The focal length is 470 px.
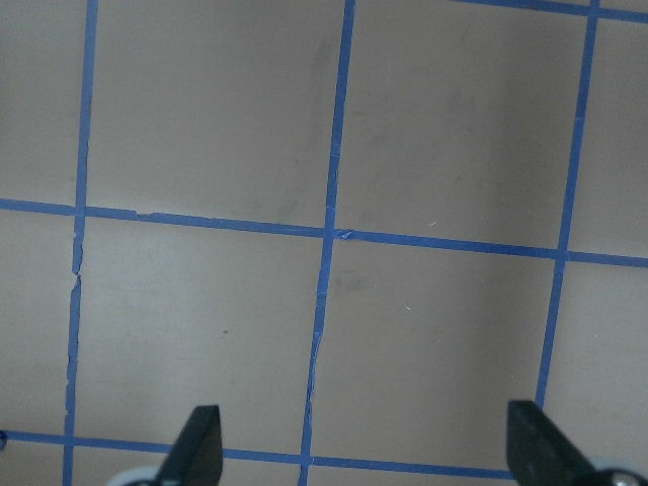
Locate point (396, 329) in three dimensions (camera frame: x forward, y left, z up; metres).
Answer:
(0.477, -0.072, -0.086)

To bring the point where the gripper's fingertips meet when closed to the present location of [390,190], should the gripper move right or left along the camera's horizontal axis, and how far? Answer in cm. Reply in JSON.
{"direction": "right", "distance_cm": 5.2}

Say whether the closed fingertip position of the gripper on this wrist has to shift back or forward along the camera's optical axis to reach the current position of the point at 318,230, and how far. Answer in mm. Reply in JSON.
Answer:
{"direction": "forward", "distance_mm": 305}

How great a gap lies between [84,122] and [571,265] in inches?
19.72

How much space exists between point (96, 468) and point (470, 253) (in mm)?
443

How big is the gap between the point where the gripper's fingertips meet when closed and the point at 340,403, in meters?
0.340

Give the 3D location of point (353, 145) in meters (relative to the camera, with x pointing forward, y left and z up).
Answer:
(0.459, -0.028, 0.097)

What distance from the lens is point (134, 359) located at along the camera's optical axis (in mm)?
473

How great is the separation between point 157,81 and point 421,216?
0.287 metres

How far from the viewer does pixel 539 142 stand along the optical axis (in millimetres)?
462

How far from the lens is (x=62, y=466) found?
482mm

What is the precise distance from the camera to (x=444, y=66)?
45.3cm

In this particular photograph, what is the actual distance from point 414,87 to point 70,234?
36.5cm

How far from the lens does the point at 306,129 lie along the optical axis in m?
0.456

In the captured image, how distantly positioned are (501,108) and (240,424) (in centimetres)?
41.1

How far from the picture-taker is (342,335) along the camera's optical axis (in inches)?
18.75

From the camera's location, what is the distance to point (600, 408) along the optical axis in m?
0.490

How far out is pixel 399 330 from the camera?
477 millimetres

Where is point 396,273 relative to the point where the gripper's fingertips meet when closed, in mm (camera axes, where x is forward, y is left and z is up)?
(311, -59, 29)

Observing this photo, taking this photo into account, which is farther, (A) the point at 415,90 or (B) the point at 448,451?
(B) the point at 448,451

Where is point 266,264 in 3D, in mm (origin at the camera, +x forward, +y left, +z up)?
(468, 58, -20)

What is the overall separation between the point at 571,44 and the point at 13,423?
67.3 centimetres

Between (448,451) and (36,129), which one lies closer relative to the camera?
(36,129)

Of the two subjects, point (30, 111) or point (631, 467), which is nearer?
point (30, 111)

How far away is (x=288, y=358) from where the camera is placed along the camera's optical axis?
18.79 inches
